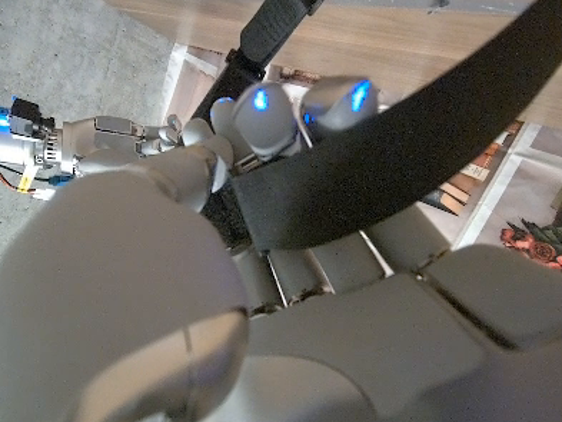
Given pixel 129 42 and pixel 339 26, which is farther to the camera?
pixel 129 42

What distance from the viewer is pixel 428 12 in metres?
0.282

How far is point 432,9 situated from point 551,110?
0.678 ft

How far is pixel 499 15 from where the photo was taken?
0.249 meters

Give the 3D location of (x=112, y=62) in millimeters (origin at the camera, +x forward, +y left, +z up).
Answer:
(797, 438, 353)

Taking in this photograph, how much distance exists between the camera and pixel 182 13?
57.6cm

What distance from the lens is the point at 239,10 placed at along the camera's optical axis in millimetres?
455

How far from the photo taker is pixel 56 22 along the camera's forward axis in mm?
689

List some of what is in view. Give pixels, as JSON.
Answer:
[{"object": "strap", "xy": [421, 129]}]

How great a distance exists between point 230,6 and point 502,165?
42.5 centimetres

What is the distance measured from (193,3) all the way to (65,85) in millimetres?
448

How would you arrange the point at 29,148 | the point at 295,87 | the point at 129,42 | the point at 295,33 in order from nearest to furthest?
the point at 29,148 → the point at 295,33 → the point at 295,87 → the point at 129,42

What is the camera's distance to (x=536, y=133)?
1.446 ft

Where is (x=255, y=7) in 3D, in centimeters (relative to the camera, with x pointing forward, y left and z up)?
(42.0, 3.6, 24.4)

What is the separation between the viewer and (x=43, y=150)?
13.39 inches

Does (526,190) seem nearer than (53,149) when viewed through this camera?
No

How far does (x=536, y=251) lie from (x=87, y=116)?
939 mm

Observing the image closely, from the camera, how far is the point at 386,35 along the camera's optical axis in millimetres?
351
